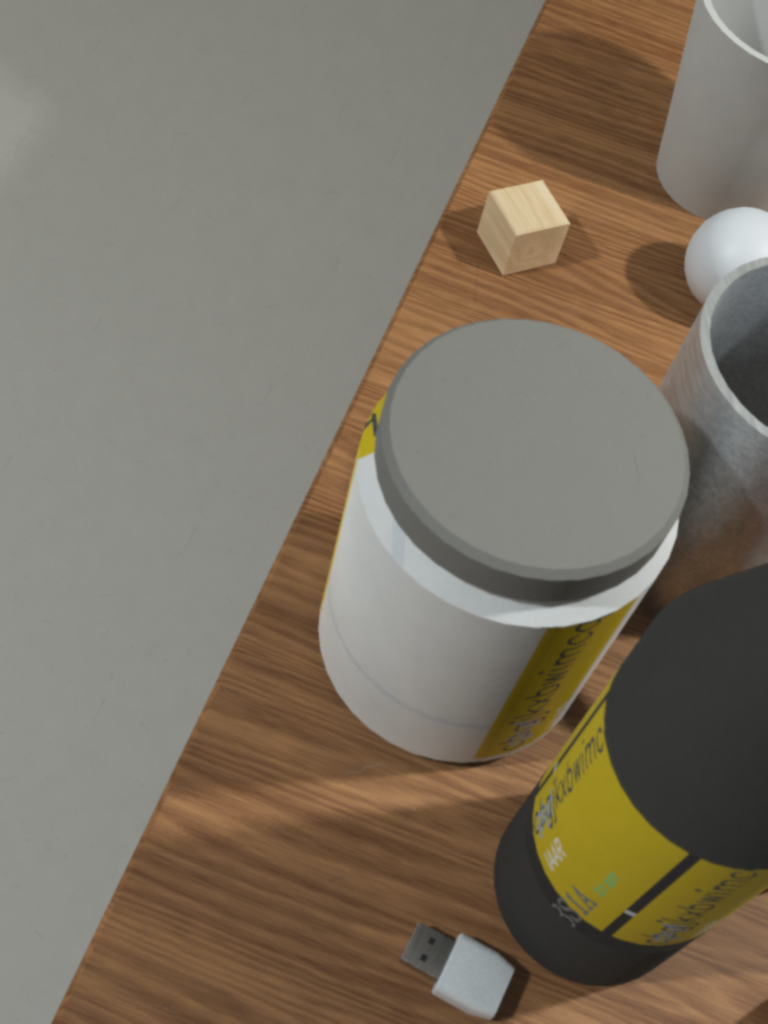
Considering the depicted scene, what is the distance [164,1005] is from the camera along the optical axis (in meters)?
0.365

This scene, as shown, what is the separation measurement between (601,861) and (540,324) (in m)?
0.140

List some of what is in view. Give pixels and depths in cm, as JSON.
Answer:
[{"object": "jar", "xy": [497, 535], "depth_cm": 32.0}]

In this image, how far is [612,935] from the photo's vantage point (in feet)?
1.129

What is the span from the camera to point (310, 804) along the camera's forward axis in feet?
1.317

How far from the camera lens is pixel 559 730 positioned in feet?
1.400

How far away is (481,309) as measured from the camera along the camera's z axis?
1.694 feet

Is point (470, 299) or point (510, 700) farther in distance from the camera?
point (470, 299)

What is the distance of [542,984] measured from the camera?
0.384 m

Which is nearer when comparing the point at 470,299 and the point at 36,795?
the point at 470,299

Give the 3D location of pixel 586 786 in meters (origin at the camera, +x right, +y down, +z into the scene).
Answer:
(0.048, 0.065, 0.314)

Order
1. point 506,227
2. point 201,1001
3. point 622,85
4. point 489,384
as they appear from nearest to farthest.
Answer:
point 489,384, point 201,1001, point 506,227, point 622,85

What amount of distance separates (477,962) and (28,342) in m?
0.985

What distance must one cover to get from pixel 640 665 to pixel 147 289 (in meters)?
1.086

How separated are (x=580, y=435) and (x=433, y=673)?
0.077 metres

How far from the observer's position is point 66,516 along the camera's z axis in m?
1.154

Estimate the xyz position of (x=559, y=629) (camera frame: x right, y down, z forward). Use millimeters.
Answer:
(44, 30, 334)

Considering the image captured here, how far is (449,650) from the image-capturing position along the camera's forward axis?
1.146 feet
